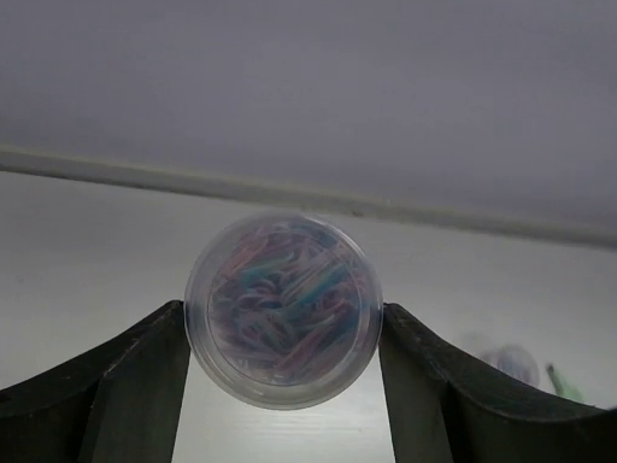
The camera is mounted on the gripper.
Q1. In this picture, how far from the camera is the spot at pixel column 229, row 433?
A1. 0.452 m or so.

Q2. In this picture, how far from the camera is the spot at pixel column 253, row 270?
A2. 0.149 m or so.

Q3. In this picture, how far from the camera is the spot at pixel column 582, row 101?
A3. 0.530 m or so.

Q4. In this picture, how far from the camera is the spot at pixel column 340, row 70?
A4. 0.494 m or so.

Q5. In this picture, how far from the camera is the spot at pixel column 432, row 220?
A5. 0.654 m or so.

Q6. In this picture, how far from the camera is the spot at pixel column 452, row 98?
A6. 0.525 m or so.

